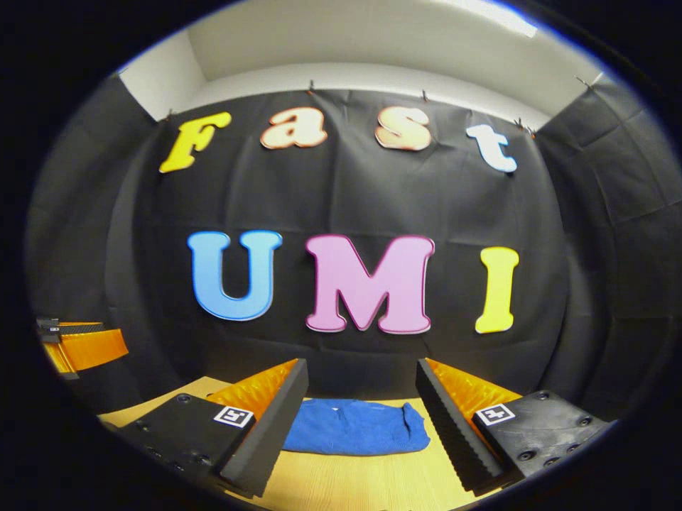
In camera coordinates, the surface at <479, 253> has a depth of 59.2 cm.
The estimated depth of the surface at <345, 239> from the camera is 60.9 cm.
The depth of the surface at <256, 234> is 61.5 cm.
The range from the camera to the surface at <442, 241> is 59.9 cm.
